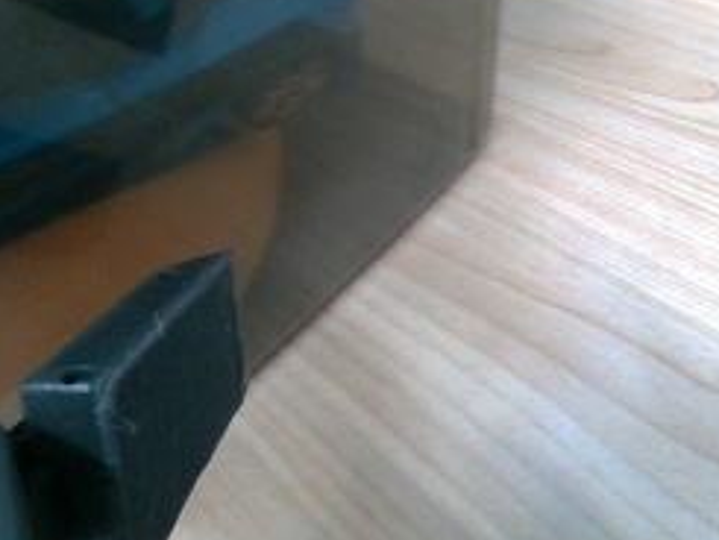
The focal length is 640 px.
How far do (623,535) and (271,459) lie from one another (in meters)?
0.077

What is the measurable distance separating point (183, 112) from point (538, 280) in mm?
96

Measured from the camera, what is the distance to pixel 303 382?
0.519ft

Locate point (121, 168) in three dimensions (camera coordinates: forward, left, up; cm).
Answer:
(11.0, 3.9, 1.7)

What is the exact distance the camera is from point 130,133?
0.355ft

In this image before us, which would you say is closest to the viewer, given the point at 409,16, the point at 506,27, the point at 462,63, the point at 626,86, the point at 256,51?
the point at 256,51

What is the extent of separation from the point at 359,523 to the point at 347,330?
0.158 ft

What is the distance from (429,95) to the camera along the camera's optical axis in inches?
6.36

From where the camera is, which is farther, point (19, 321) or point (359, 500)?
point (359, 500)

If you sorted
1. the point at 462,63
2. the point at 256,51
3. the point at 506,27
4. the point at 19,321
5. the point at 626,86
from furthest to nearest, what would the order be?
1. the point at 506,27
2. the point at 626,86
3. the point at 462,63
4. the point at 256,51
5. the point at 19,321

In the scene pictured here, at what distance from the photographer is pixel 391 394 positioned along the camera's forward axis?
151 mm

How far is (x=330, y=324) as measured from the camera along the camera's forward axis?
0.547ft

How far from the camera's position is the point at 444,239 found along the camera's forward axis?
0.578 feet

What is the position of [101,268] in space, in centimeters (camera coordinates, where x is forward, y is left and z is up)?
(9.7, 3.7, 0.0)

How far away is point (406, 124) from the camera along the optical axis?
160 millimetres

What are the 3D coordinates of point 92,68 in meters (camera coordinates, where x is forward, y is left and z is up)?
(0.099, 0.039, 0.030)

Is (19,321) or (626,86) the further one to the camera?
(626,86)

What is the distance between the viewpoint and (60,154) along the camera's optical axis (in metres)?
0.101

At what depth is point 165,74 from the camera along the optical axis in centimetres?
10.8

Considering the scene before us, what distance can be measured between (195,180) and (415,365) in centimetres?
7.4

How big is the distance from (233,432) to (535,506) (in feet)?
0.232

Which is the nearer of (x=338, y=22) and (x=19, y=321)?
(x=19, y=321)

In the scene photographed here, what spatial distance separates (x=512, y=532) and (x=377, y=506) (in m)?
0.029
